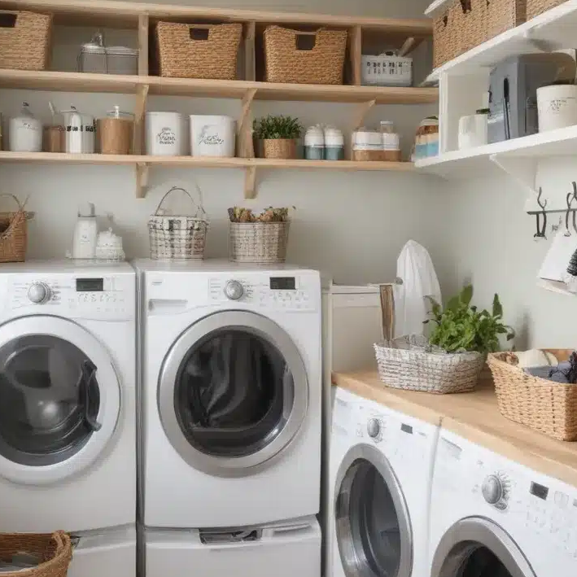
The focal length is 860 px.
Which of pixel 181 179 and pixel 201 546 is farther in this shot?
pixel 181 179

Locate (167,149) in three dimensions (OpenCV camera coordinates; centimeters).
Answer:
(-46, -53, 327)

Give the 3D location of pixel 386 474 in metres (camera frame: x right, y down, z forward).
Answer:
(0.27, 0.52, 2.41)

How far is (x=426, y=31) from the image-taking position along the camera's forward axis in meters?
3.47

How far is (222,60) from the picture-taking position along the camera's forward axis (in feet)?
10.5

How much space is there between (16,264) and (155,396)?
0.74 meters

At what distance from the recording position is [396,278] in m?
3.26

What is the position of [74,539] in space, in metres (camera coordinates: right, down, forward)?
(-0.72, 0.84, 2.84)

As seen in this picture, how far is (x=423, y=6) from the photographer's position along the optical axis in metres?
3.73

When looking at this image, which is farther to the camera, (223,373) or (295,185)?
(295,185)

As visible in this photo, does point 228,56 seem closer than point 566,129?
No

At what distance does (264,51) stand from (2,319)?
1.44m

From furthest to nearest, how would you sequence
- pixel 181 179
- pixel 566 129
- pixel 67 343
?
pixel 181 179, pixel 67 343, pixel 566 129

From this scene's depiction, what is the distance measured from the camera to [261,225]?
127 inches

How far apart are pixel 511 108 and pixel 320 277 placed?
2.78ft

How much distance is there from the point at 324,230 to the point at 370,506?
54.1 inches

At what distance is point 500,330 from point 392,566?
2.61ft

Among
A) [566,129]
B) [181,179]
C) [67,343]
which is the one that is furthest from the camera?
[181,179]

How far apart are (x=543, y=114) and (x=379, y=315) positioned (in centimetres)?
94

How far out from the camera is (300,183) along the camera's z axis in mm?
3634

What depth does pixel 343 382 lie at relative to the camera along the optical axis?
2859mm

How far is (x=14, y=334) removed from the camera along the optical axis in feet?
8.86

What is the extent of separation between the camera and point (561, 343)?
2.72 meters
